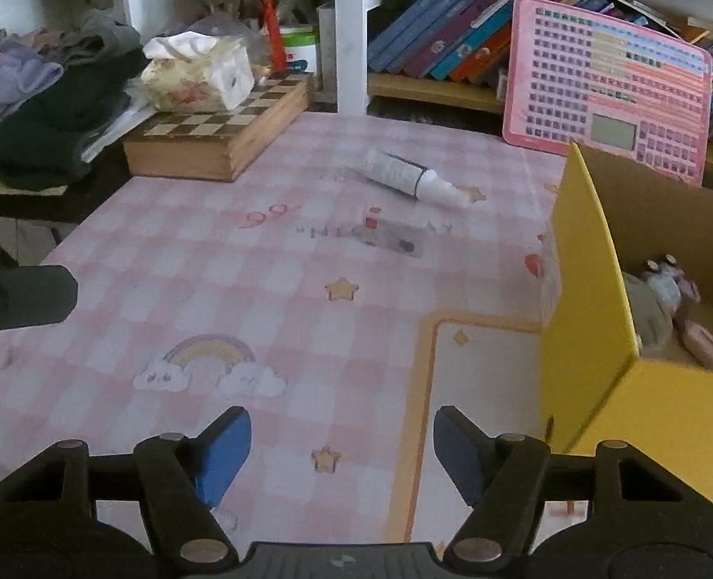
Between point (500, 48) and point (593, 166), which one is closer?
point (593, 166)

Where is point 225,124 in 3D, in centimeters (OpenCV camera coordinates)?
(-14.5, -18.6, 48.7)

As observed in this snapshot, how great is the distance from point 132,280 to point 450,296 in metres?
0.26

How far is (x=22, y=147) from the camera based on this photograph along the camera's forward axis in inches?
18.03

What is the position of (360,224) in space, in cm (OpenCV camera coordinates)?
(0.4, -6.0, 42.2)

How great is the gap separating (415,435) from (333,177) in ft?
1.03

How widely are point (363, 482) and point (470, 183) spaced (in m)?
0.35

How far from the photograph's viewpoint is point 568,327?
253mm

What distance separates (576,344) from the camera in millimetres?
231

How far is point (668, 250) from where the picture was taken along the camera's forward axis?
331mm

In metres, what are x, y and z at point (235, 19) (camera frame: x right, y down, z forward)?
(-0.187, -0.429, 0.631)

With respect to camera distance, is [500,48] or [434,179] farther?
[500,48]

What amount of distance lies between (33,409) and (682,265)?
52.6 cm

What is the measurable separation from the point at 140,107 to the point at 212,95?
130 mm

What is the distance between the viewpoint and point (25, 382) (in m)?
0.27

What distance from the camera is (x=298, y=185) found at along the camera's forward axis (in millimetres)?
477

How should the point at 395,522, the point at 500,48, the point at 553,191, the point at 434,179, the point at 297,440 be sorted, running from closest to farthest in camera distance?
the point at 395,522 → the point at 297,440 → the point at 434,179 → the point at 553,191 → the point at 500,48

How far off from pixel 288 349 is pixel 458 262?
164mm

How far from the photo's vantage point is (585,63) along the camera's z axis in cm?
52.1

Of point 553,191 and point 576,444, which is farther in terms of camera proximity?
point 553,191

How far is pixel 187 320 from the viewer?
327 millimetres

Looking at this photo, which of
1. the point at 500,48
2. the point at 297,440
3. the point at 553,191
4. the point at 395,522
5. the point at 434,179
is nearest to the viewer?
the point at 395,522

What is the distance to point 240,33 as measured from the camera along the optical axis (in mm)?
618
